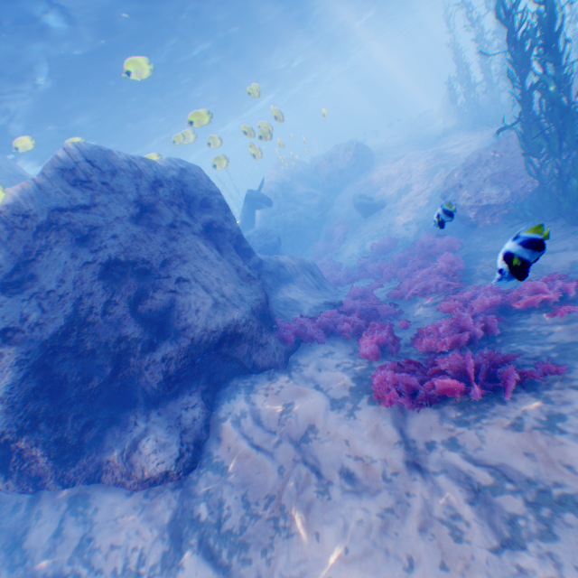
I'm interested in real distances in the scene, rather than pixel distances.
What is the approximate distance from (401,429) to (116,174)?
793 cm

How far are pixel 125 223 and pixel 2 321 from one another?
288 cm

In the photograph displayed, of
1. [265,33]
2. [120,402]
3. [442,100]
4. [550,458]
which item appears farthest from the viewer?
[442,100]

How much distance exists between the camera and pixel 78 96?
15438 millimetres

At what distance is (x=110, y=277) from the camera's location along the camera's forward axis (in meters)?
6.24

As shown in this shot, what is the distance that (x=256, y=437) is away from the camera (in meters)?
5.83

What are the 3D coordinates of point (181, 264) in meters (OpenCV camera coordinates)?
(-2.68, -0.62, 7.17)

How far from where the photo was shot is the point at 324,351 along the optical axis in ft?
24.6

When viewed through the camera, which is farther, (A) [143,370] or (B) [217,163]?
(B) [217,163]

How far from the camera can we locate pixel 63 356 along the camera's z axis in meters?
5.68

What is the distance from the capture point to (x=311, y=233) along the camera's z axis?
894 inches

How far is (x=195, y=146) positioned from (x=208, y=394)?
40.9 m

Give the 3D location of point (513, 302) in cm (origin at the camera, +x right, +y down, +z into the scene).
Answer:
(504, 29, 649)

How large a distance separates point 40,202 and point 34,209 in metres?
0.17

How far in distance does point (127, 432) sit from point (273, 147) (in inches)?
3016

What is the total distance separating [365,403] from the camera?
17.6 feet

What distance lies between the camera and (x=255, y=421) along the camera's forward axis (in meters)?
6.18

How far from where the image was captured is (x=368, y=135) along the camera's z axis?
54.2 m

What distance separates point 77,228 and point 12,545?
6141 mm

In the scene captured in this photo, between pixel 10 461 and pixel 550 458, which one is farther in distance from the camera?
pixel 10 461

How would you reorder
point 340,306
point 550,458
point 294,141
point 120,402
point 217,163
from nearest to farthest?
point 550,458
point 120,402
point 340,306
point 217,163
point 294,141

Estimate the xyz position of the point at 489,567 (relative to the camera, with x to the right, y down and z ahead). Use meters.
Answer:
(1.99, 2.77, 2.88)

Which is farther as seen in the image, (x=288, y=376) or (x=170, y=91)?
(x=170, y=91)
